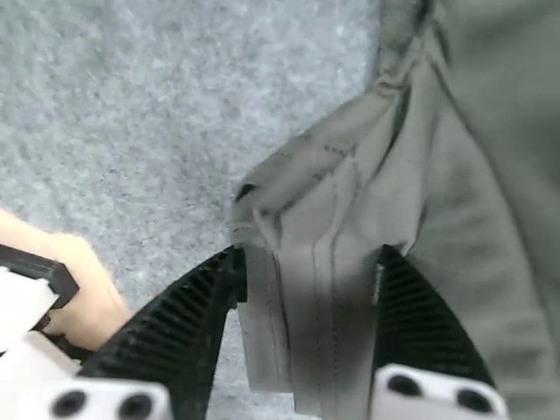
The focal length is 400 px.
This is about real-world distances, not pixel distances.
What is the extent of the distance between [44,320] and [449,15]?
0.179 m

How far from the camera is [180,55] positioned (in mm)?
98

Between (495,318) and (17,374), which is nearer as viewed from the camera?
(495,318)

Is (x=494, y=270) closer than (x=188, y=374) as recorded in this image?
No

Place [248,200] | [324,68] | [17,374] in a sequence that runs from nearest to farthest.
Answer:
[324,68] → [248,200] → [17,374]

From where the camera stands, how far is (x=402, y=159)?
99 millimetres

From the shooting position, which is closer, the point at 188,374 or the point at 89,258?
the point at 188,374

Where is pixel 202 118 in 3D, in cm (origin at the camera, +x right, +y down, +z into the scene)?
(-1.9, -2.3, 10.6)

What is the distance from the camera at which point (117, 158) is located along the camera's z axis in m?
0.118

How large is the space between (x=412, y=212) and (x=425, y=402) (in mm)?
48

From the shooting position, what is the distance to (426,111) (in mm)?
93

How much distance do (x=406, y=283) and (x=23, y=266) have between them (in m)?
0.134

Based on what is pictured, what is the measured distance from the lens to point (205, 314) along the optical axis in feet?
0.325

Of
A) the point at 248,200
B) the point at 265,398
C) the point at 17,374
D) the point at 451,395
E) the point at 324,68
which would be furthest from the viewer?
the point at 265,398

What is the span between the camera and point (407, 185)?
102 millimetres

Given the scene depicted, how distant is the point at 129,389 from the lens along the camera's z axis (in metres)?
0.075

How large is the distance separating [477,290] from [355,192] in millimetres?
44

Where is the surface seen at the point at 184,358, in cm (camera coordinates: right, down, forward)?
(-2.0, 3.3, 8.6)

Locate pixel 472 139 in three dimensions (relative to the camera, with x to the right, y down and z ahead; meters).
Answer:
(0.047, -0.016, 0.095)

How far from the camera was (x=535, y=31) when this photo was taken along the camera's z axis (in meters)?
0.082

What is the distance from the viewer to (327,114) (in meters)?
0.100

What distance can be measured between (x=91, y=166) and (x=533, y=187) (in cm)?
12.1

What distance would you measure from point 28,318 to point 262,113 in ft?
0.381
